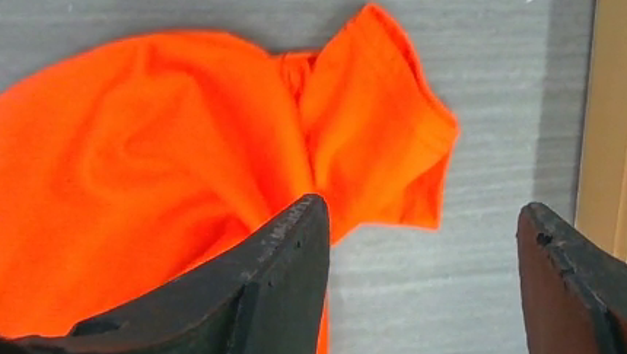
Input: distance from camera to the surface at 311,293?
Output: 13.1 cm
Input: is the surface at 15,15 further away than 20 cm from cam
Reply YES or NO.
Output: YES
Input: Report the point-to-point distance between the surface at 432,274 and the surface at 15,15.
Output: 22.2 cm
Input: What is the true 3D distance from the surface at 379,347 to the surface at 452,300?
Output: 4.4 cm
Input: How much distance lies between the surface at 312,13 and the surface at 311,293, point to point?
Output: 18.5 cm
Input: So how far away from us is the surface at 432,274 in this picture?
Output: 31.9 cm
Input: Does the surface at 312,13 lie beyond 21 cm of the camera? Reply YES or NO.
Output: YES
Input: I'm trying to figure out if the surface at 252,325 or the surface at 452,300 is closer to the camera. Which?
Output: the surface at 252,325
